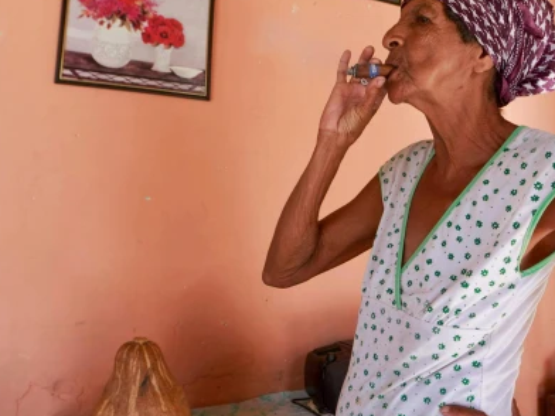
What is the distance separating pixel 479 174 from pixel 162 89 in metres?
1.05

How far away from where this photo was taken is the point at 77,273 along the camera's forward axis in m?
1.45

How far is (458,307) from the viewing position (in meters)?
0.71

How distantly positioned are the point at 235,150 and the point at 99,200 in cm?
41

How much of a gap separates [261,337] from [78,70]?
0.94 meters

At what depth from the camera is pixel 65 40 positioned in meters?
1.45

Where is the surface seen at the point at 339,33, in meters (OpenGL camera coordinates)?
(0.22, 0.62, -1.75)

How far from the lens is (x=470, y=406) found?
0.70 metres

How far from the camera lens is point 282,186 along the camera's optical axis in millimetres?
1653

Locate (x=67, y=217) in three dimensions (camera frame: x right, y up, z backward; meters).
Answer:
(-0.55, -0.02, -1.45)

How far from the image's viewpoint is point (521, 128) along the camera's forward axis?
2.55 ft

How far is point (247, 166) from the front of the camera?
162 cm

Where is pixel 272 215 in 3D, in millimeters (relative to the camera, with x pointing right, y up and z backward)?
(-8, -22, -1635)

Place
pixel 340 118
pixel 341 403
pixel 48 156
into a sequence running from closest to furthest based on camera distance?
pixel 341 403 → pixel 340 118 → pixel 48 156

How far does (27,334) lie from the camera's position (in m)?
1.41

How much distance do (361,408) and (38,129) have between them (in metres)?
1.12

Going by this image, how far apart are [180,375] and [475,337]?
1.03 metres

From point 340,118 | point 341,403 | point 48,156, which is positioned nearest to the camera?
point 341,403

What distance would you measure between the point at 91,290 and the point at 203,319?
32 cm

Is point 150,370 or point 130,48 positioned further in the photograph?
point 130,48

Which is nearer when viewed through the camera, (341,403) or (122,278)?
(341,403)

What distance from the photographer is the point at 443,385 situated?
0.71 m

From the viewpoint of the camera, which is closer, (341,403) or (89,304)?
(341,403)
